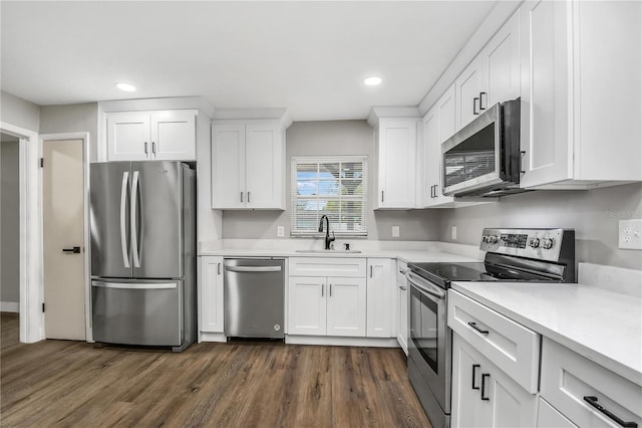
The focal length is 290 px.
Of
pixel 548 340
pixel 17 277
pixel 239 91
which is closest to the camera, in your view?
pixel 548 340

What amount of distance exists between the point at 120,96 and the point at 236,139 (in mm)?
1155

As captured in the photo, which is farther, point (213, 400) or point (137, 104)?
point (137, 104)

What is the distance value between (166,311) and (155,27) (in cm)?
236

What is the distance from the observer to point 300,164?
3.53m

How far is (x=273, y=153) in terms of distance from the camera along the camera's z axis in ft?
10.5

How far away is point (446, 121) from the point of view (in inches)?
96.3

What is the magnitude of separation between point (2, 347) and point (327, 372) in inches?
129

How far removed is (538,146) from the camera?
135cm

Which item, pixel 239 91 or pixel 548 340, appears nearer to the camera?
pixel 548 340

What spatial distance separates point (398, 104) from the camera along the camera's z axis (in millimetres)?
3010

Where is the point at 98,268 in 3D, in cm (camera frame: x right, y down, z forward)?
(-219, 54, 283)

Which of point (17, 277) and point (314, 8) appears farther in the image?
point (17, 277)

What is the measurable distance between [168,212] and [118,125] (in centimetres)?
116

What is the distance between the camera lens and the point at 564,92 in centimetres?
118

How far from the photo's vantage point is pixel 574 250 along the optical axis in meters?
1.46

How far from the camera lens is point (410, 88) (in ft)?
8.66

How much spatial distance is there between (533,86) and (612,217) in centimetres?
70

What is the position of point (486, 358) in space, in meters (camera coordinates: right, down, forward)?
(0.70, 0.61, 1.21)

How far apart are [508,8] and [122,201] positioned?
3.32 metres

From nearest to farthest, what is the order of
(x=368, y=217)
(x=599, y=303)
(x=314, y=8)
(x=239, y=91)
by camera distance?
(x=599, y=303) < (x=314, y=8) < (x=239, y=91) < (x=368, y=217)

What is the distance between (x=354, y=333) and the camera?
285cm

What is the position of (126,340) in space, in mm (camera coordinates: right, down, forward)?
(-1890, 1226, 2795)
